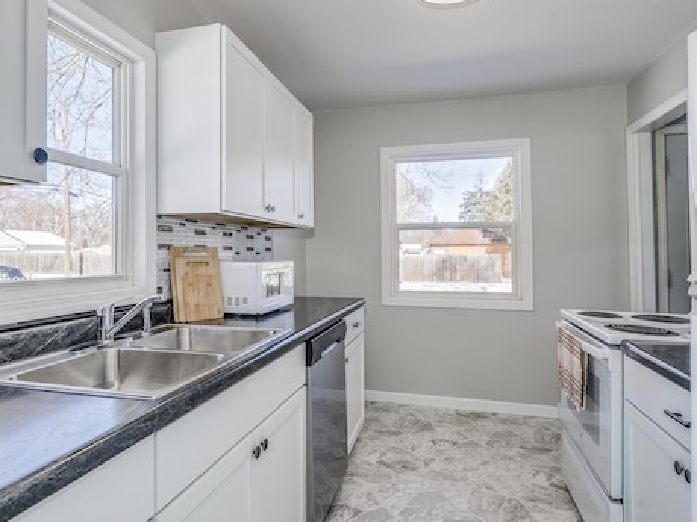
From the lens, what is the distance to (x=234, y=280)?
2177mm

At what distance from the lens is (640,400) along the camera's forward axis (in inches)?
62.1

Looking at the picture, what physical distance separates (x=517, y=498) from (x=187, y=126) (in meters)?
2.34

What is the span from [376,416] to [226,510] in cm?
234

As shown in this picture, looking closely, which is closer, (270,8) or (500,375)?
(270,8)

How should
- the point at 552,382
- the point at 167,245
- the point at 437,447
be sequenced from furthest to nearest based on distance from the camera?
the point at 552,382 → the point at 437,447 → the point at 167,245

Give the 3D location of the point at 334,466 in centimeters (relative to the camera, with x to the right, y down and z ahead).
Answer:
(-7, 94, 204)

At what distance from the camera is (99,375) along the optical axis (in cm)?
136

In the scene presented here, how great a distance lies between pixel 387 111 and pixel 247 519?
3.23 m

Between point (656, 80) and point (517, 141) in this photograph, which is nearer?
point (656, 80)

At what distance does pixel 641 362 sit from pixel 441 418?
199cm

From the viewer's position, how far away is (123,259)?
1.81 metres

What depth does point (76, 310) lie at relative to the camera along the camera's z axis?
4.90ft

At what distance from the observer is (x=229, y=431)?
3.80 feet

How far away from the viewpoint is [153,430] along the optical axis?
32.4 inches

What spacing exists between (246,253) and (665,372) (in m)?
2.22

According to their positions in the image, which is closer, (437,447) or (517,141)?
(437,447)

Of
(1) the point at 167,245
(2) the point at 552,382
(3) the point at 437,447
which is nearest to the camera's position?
(1) the point at 167,245

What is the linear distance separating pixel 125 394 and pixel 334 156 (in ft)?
10.4

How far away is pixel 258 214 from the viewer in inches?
85.5

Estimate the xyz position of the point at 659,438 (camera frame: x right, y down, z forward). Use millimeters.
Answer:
(953, 547, 1431)

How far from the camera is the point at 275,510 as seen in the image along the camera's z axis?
144 centimetres

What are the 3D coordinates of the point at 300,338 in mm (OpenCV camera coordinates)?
(-179, 286, 1653)
